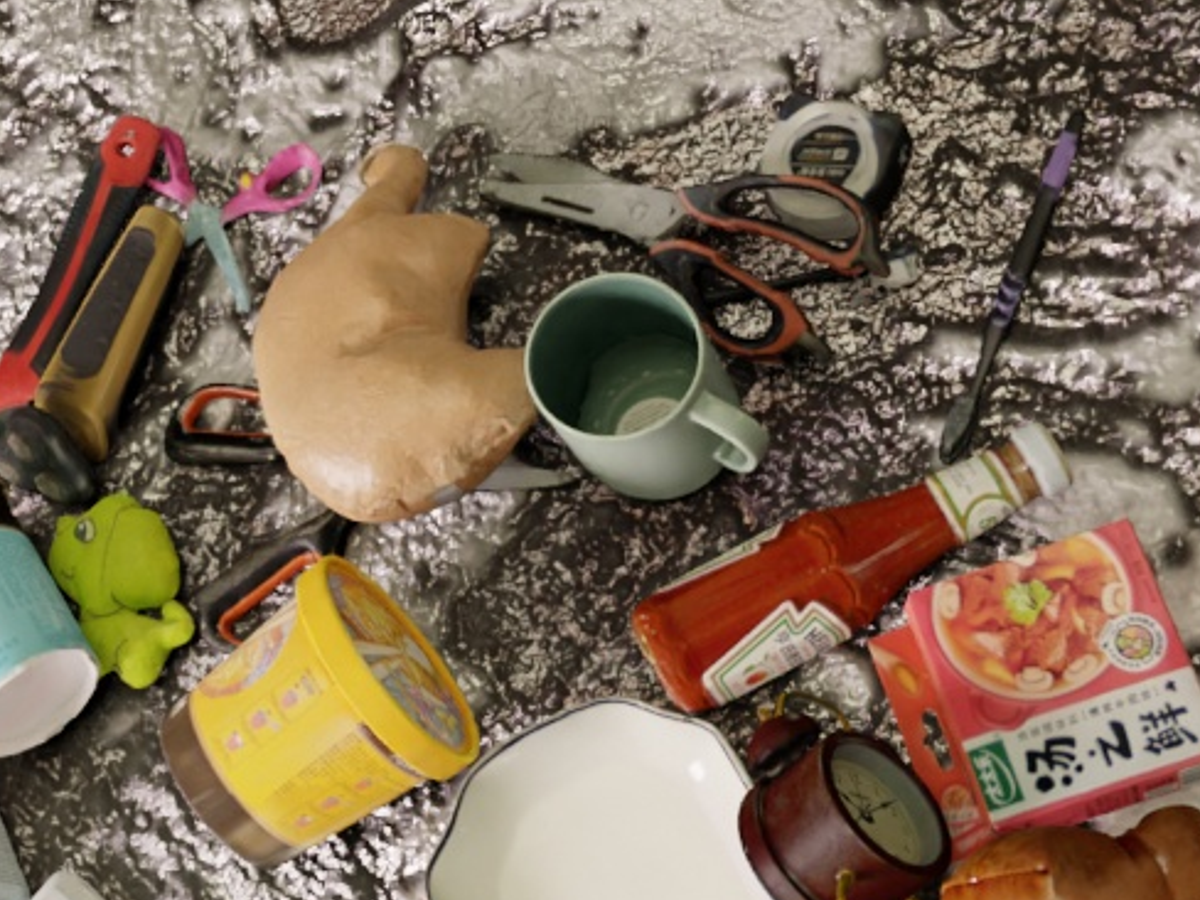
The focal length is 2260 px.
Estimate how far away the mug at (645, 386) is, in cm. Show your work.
Edge pixels: (570, 285), (694, 492)
Physical size: about 11.3 cm
Size in pixels = sqrt((694 - 570)^2 + (492 - 285)^2) = 241 px
Depth = focal length * physical size / size in pixels = 2260 * 11.3 / 241 = 106.0 cm
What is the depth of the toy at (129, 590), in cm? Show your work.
Edge pixels: (65, 514), (151, 685)
Physical size: about 10.0 cm
Size in pixels = sqrt((151 - 65)^2 + (685 - 514)^2) = 191 px
Depth = focal length * physical size / size in pixels = 2260 * 10.0 / 191 = 118.3 cm
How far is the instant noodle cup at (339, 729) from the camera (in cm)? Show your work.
Edge pixels: (217, 836), (422, 630)
Physical size: about 13.8 cm
Size in pixels = sqrt((422 - 217)^2 + (836 - 630)^2) = 291 px
Depth = focal length * physical size / size in pixels = 2260 * 13.8 / 291 = 107.2 cm
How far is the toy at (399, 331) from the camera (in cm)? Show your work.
Edge pixels: (394, 142), (394, 520)
Physical size: about 19.0 cm
Size in pixels = 520 - 142 = 378 px
Depth = focal length * physical size / size in pixels = 2260 * 19.0 / 378 = 113.6 cm
